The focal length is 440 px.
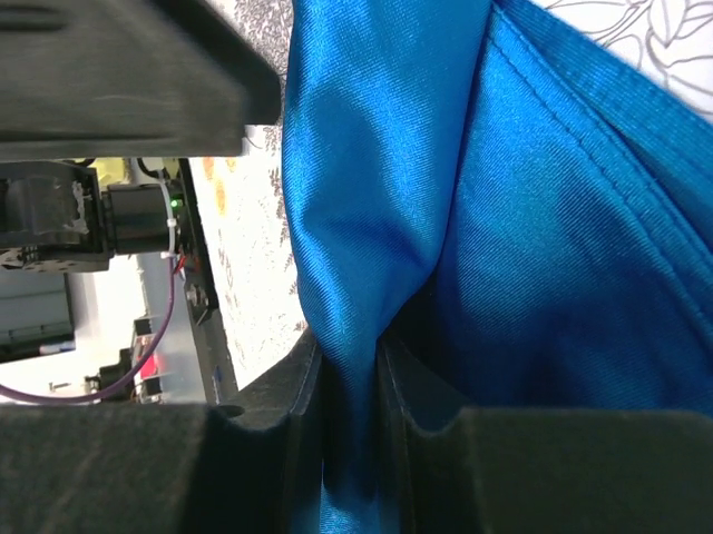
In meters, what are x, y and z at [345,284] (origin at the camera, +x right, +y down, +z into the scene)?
(-0.003, 0.003, 0.104)

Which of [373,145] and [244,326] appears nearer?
[373,145]

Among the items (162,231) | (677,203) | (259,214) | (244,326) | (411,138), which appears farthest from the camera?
(162,231)

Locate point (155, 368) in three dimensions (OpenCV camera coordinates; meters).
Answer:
(-0.347, 0.167, 0.750)

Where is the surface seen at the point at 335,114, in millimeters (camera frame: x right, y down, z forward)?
(-5, -36, 101)

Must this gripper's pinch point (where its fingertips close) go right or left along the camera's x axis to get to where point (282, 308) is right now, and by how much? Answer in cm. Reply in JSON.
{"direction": "left", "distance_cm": 3.8}

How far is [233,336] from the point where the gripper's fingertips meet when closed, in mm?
192

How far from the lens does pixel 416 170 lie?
0.347 ft

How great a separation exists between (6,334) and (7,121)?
2221 mm

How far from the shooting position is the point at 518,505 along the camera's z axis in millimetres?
30

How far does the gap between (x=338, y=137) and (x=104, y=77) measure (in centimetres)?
4.8

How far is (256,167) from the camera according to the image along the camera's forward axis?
0.240 meters

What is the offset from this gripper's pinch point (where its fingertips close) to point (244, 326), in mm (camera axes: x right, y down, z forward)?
(-74, 18, 145)

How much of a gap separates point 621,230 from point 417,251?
0.048 metres

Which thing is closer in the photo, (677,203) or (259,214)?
(677,203)

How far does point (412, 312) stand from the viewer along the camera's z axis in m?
0.132

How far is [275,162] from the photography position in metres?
0.218

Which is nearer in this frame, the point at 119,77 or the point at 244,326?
the point at 119,77

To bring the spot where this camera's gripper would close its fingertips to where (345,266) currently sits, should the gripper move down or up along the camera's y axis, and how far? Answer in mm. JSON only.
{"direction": "up", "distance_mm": 20}

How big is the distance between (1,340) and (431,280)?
2.254m

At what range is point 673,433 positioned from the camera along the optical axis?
0.033 m

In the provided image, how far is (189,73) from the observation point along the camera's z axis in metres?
0.081

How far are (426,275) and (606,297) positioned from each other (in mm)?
46

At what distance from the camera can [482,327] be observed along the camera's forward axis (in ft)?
0.369

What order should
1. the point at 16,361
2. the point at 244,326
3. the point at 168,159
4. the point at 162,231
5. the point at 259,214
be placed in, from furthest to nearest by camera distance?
the point at 16,361 > the point at 168,159 > the point at 162,231 > the point at 244,326 > the point at 259,214

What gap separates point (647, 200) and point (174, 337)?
1.835ft

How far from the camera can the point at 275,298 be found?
239mm
